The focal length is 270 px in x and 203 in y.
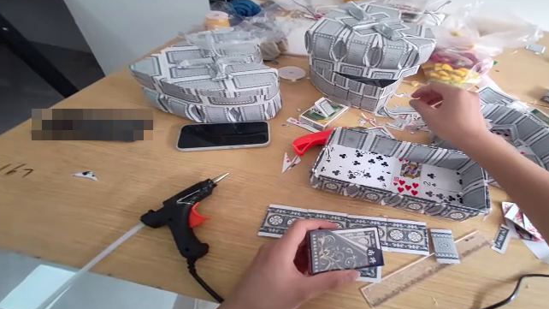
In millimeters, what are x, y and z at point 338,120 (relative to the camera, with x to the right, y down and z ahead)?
(132, -93, 530)

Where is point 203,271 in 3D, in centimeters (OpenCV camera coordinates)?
(-8.3, 19.1, 36.8)

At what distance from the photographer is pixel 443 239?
0.346 meters

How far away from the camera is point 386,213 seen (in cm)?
38.7

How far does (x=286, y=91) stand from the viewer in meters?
0.629

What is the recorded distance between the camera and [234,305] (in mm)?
287

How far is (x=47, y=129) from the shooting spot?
56.7cm

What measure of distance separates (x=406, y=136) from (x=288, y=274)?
386 mm

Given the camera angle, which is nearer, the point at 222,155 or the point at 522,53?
the point at 222,155

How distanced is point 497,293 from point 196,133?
2.090 feet

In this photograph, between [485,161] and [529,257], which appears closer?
[485,161]

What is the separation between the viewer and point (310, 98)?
597 mm

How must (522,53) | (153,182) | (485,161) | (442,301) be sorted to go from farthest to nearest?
(522,53)
(153,182)
(442,301)
(485,161)

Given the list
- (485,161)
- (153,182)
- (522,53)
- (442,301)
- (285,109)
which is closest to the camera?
(485,161)

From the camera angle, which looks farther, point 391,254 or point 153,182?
point 153,182

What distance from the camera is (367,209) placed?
39.6 centimetres

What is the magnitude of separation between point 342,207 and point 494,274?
0.236 m

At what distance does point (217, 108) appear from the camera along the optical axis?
0.492 meters

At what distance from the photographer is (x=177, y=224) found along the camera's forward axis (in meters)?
0.388

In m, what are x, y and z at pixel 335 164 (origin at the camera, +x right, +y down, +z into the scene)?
(0.107, 0.024, 0.457)

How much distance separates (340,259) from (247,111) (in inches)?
13.82

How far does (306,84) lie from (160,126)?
0.331 m

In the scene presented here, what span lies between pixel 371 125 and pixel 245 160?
26.3 centimetres
